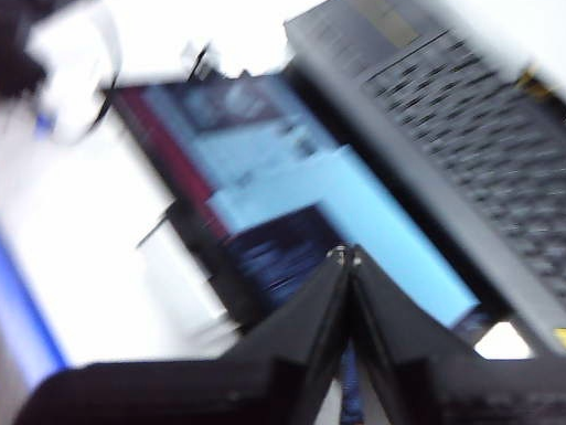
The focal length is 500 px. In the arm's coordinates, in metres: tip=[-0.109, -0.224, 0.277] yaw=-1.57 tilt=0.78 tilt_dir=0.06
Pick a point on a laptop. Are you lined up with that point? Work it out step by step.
Laptop: pixel (430, 172)
Going straight down, the gripper lands at: (375, 349)
Error right in the picture ≈ 0.047 m
Error up in the picture ≈ 0.125 m
Picture right, in the arm's axes = (cos(yaw), sin(yaw)) = (cos(-1.57), sin(-1.57)) = (0.001, -1.000)
Picture up, in the arm's axes = (-sin(yaw), cos(yaw)) = (1.000, 0.001)
Move = error right · picture right + error up · picture up = 0.047 · (0.001, -1.000) + 0.125 · (1.000, 0.001) = (0.125, -0.047) m
Target = tip + move = (-0.109, -0.224) + (0.125, -0.047) = (0.016, -0.271) m
Distance to move = √(0.125² + (-0.047)²) = 0.134 m
Lined up (within 0.02 m)? 0.134 ≥ 0.02, so no
